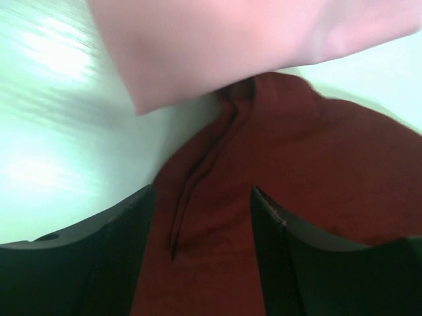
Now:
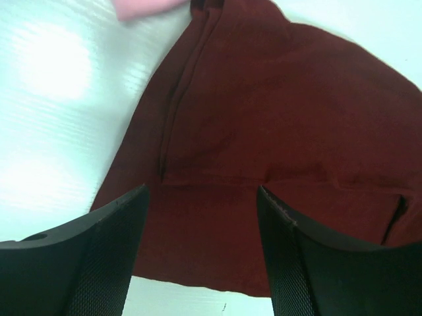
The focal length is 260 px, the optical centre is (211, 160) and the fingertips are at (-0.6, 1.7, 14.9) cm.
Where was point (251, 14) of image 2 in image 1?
[283, 106]
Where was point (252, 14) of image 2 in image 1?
[283, 106]
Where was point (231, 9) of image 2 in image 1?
[262, 103]
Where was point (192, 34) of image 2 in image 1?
[216, 128]
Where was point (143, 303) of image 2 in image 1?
out of view
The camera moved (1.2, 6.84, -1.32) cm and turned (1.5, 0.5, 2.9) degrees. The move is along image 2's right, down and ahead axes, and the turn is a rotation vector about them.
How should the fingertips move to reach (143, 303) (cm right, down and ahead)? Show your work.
Match in image 1: out of view, so can't triangulate
Estimated depth ~ 27.3 cm
Right of the camera ~ -7.1 cm
Down from the camera ~ 15.2 cm
From the fingertips = (right, down, depth) - fingertips = (-7.1, 15.2, 27.3) - (-0.6, 1.7, 14.9) = (-6.5, 13.5, 12.4) cm
Between the fingers? no
